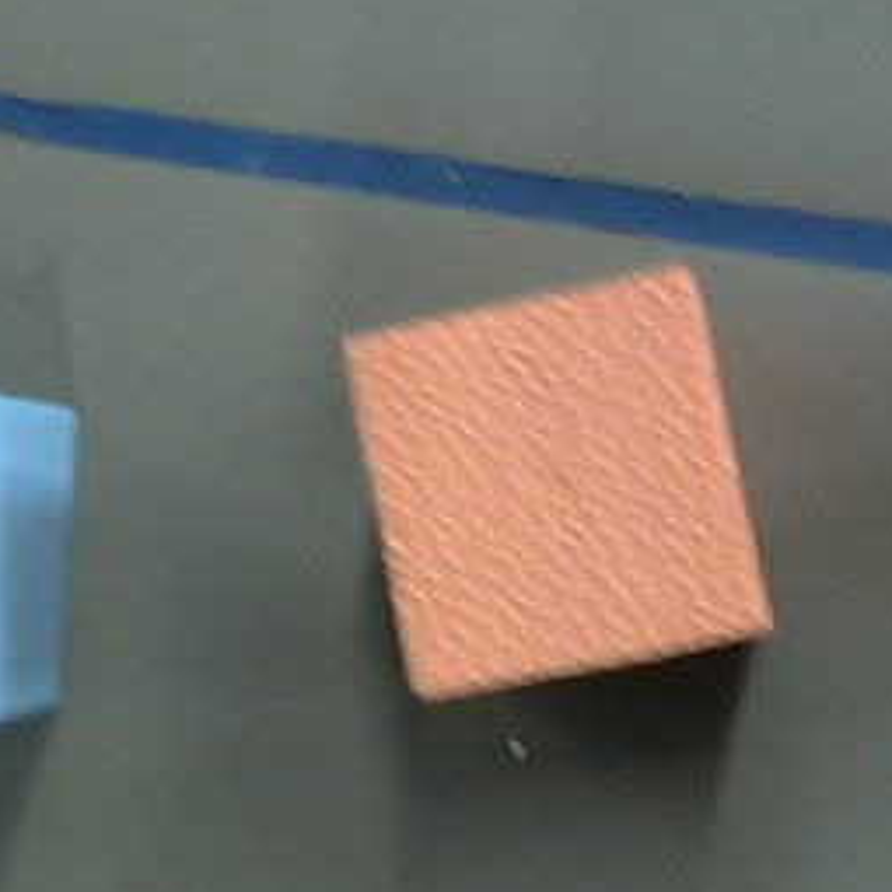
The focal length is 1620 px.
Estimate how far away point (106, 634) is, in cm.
33.7
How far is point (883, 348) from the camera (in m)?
0.317
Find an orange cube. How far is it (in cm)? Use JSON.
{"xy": [547, 435], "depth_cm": 26.5}
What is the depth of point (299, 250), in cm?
33.2
